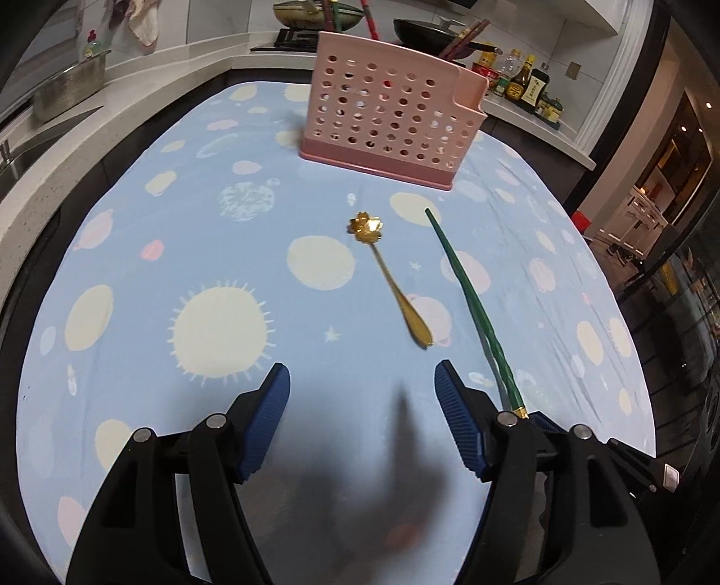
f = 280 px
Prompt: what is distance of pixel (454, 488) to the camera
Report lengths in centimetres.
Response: 12.3cm

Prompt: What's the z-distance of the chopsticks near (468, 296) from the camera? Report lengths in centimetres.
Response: 20.9cm

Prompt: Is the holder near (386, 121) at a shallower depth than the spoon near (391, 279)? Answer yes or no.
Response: No

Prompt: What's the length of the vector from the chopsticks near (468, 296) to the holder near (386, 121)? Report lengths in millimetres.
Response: 186mm

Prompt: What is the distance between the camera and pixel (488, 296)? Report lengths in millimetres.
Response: 215mm

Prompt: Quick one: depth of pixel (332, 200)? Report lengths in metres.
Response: 0.240m

